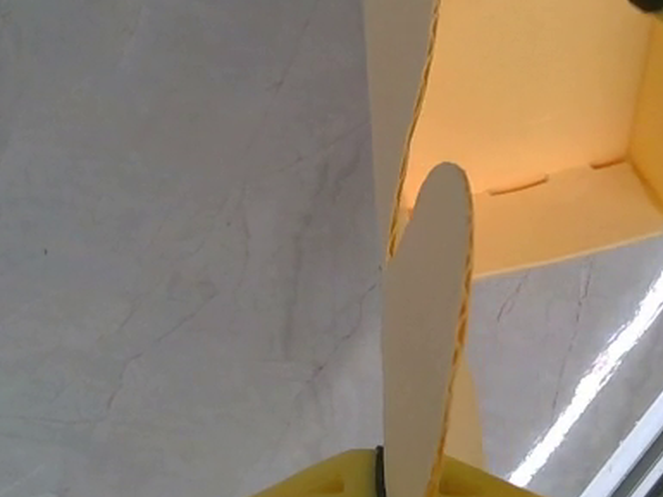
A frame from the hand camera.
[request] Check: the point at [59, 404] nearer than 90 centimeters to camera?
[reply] Yes
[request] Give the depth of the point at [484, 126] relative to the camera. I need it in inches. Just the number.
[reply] 11
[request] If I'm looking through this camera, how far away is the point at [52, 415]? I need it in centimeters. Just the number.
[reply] 37
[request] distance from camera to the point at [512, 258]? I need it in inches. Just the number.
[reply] 11
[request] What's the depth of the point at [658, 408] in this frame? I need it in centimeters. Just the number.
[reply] 34
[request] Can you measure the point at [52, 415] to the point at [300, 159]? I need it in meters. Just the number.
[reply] 0.19
